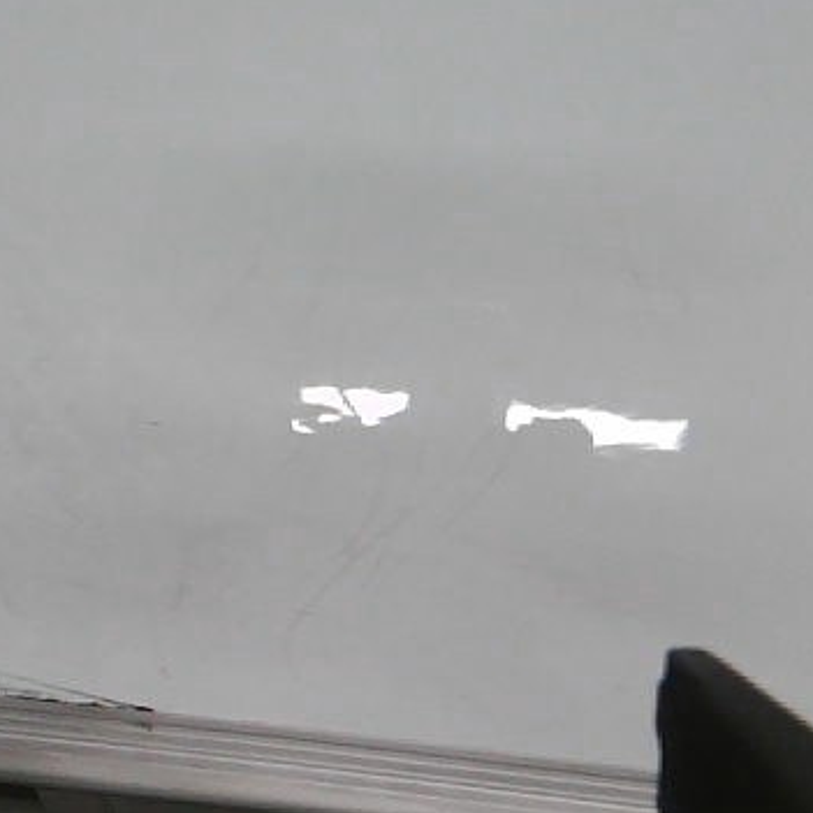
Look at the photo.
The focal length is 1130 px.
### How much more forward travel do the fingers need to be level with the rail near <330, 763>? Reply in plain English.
The rail near <330, 763> lies ahead of the gripper tips, along the gripper axis, by 0.121 m.

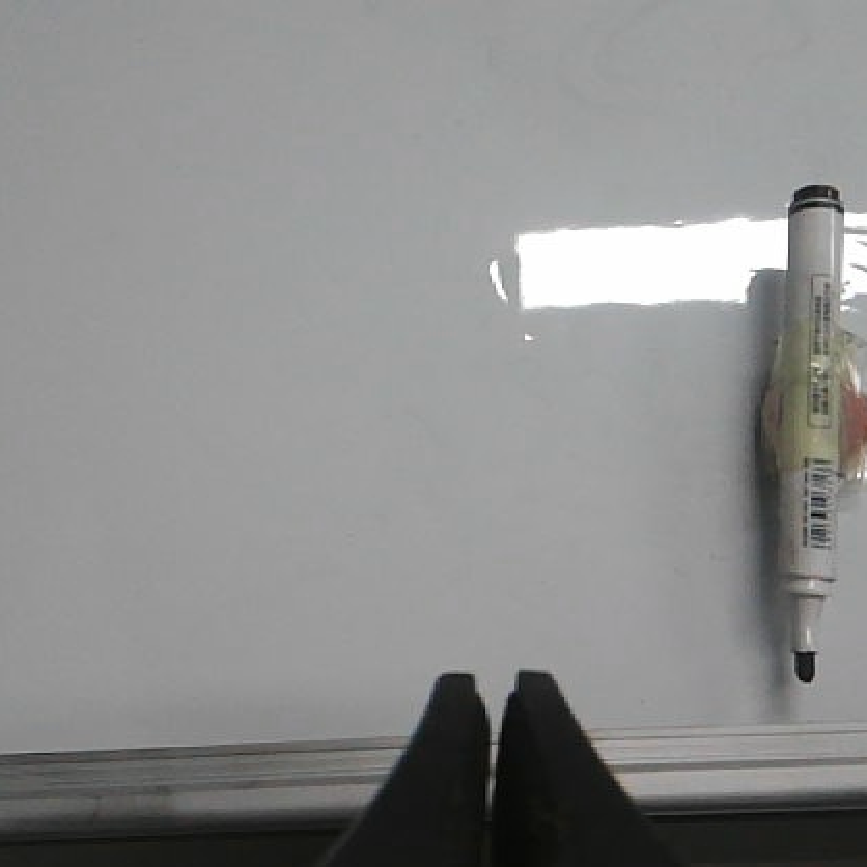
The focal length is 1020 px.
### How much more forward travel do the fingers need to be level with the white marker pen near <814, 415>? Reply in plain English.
The white marker pen near <814, 415> lies ahead of the gripper tips, along the gripper axis, by 0.163 m.

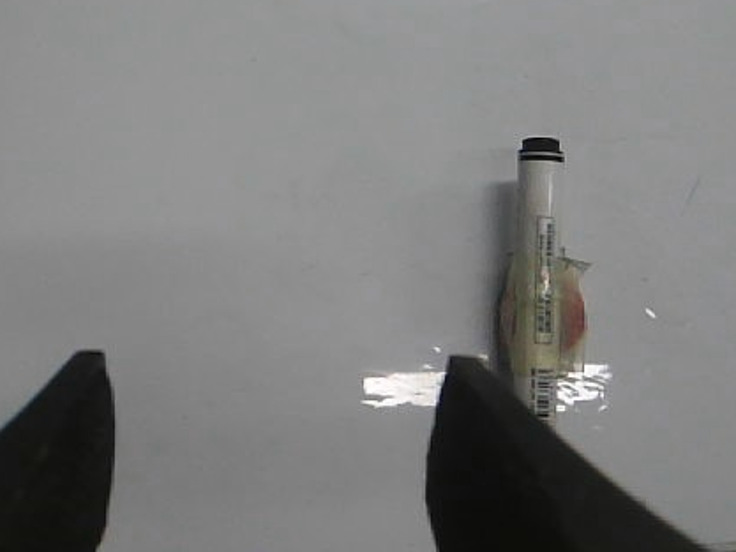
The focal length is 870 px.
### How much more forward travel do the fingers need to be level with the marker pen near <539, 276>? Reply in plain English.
The marker pen near <539, 276> lies ahead of the gripper tips, along the gripper axis, by 0.175 m.

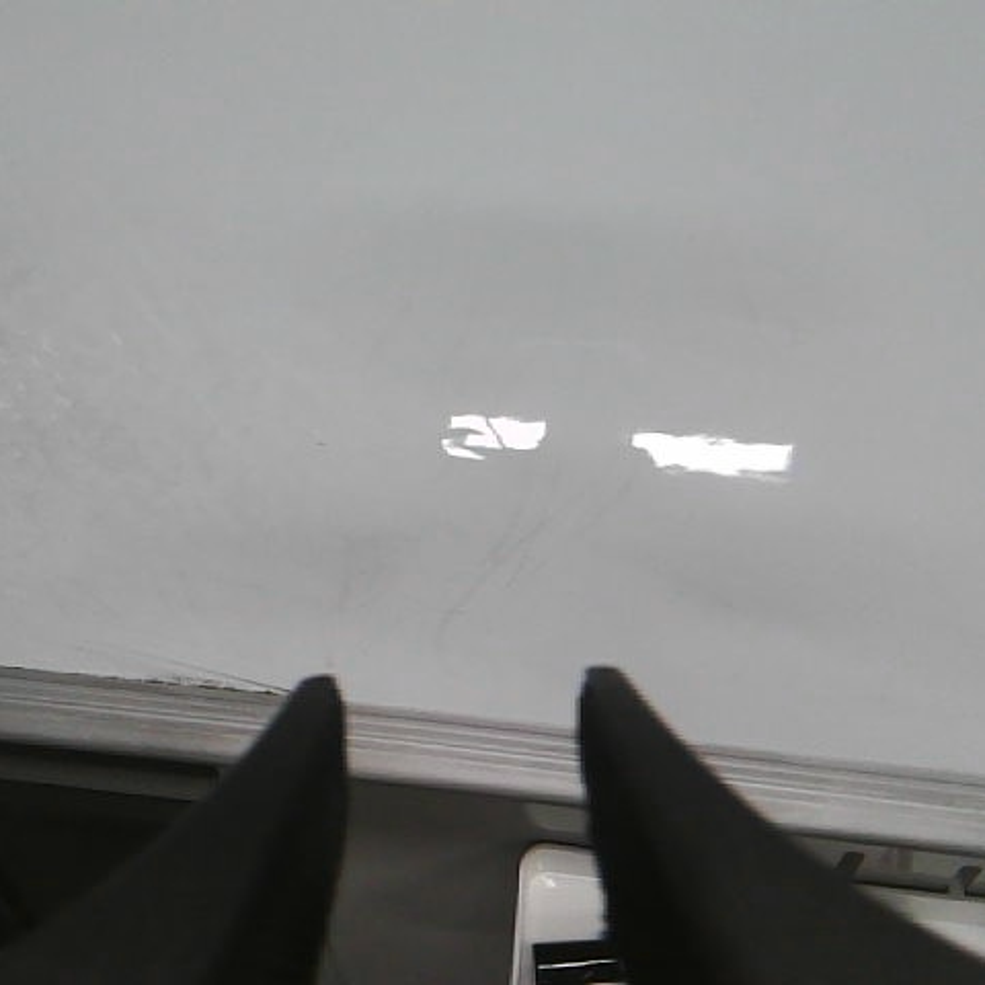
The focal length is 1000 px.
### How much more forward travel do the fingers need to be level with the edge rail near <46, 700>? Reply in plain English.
The edge rail near <46, 700> lies ahead of the gripper tips, along the gripper axis, by 0.140 m.

